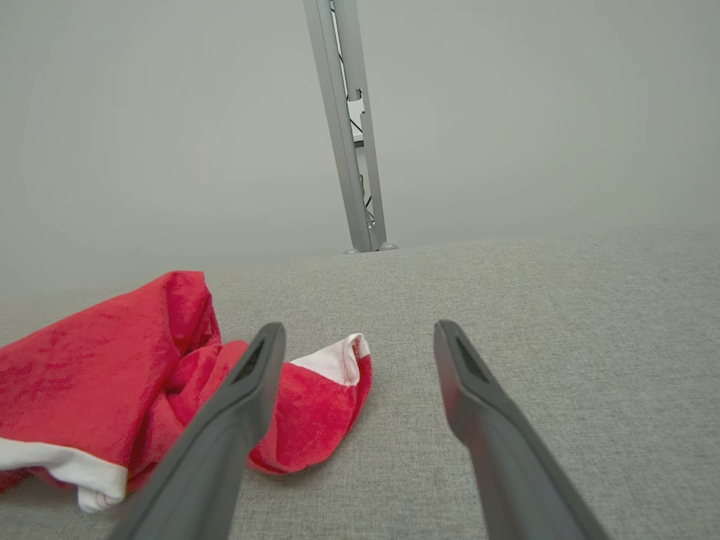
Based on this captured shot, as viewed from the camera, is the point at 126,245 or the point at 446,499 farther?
the point at 126,245

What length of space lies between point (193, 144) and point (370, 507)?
0.654 m

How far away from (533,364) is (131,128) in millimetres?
717

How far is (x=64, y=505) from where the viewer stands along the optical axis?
6.88 inches

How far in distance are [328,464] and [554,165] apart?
0.612 meters

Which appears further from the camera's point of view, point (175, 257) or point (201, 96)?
point (175, 257)

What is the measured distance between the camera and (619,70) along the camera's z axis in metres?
0.544

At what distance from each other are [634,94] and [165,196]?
2.583 feet

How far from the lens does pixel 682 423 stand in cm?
17.0

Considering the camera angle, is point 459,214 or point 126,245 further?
point 126,245

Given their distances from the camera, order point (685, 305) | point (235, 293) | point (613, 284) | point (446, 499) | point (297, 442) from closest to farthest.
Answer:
point (446, 499)
point (297, 442)
point (685, 305)
point (613, 284)
point (235, 293)

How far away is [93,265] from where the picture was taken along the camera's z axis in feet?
2.554

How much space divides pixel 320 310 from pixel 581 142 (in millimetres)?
535

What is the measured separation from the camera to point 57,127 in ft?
2.121

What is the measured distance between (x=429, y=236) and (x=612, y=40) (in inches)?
14.95

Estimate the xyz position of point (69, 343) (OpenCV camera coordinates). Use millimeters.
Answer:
(-156, 39, 190)

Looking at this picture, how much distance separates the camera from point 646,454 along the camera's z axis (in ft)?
0.524

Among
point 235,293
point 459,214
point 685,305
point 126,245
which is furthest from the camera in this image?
point 126,245

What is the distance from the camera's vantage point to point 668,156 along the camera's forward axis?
1.930 ft

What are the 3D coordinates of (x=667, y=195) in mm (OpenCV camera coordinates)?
(508, -124, 616)

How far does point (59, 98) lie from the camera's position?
0.624 m

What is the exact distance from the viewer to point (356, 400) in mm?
197

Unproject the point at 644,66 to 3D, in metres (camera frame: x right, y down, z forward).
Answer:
(0.404, -0.290, 0.538)
